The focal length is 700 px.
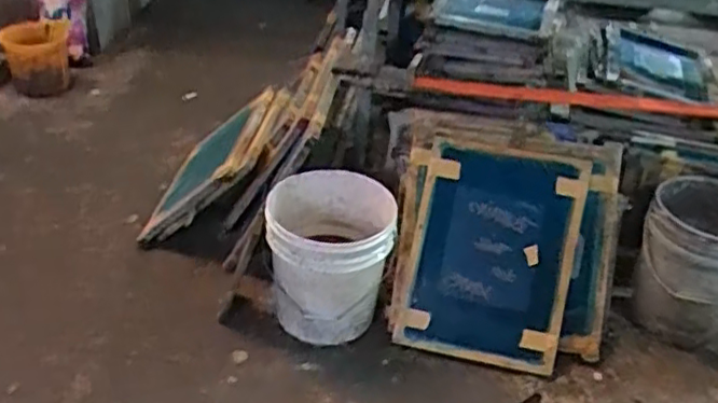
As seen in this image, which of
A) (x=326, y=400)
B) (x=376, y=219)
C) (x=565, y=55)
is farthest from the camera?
(x=565, y=55)

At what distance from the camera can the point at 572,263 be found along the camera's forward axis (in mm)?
1879

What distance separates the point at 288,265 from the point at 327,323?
0.649ft

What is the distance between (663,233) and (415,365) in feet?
2.396

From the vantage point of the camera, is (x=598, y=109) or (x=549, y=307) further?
(x=598, y=109)

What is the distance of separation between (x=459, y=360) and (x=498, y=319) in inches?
5.92

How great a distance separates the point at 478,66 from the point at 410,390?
1004 mm

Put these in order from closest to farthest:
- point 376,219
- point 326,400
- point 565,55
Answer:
point 326,400 < point 376,219 < point 565,55

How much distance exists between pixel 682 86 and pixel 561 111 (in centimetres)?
49.8

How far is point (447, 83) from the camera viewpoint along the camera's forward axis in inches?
85.23

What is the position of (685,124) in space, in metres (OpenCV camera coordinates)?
(0.989, -0.234, 2.122)

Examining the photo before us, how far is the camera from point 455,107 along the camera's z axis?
2169mm

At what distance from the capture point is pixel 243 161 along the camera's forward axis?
2.004 meters

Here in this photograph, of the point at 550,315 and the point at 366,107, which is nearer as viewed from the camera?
the point at 550,315

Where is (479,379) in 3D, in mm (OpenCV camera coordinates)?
(313, 464, 1822)

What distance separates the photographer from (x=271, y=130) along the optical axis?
2221mm

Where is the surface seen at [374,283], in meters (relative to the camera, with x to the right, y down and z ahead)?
(0.040, 0.212, 1.799)

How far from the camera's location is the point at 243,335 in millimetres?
1909

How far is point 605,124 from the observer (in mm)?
2152

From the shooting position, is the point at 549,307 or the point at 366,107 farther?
the point at 366,107

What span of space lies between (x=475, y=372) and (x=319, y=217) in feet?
2.015

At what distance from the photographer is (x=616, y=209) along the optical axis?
6.255ft

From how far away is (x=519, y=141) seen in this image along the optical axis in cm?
197.3
